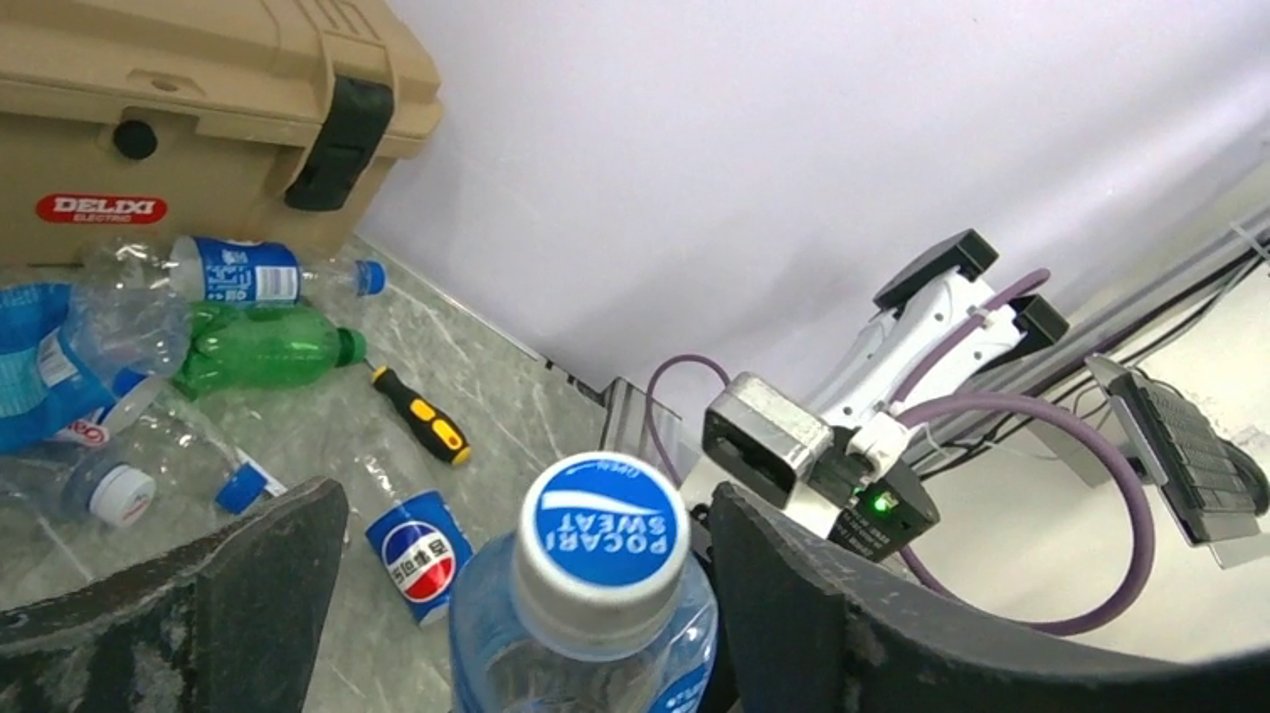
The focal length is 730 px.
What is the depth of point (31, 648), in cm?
6.3
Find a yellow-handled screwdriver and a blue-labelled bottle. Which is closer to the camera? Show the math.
Yellow-handled screwdriver: pixel (434, 429), depth: about 58.8 cm
Blue-labelled bottle: pixel (584, 597), depth: about 11.8 cm
Comparison: 11.8 < 58.8
Closer: blue-labelled bottle
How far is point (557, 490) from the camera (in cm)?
12.7
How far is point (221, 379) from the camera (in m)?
0.489
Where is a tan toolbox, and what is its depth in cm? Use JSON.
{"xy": [64, 121], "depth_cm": 40.6}
